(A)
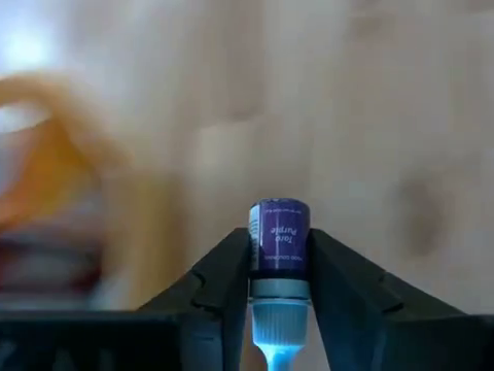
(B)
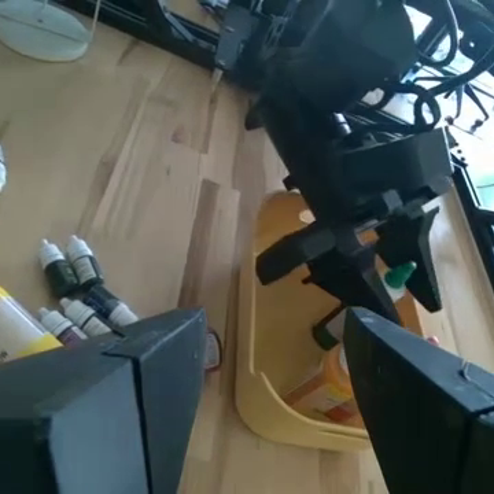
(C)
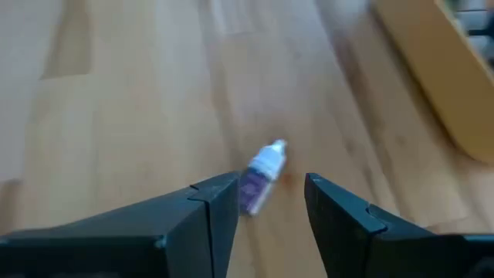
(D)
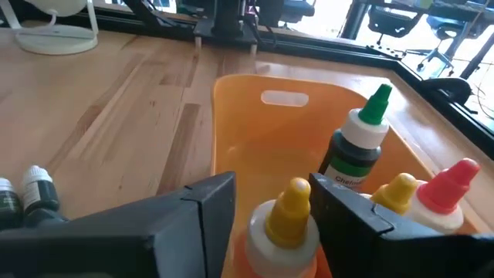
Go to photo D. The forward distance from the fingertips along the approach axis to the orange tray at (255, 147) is 0.16 m.
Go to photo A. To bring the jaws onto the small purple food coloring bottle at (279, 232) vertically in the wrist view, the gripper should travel 0.01 m up.
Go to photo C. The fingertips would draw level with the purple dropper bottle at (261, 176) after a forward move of 0.03 m.
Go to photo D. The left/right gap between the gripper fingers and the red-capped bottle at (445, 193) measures 0.07 m to the right.
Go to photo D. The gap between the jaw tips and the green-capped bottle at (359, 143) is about 0.08 m.
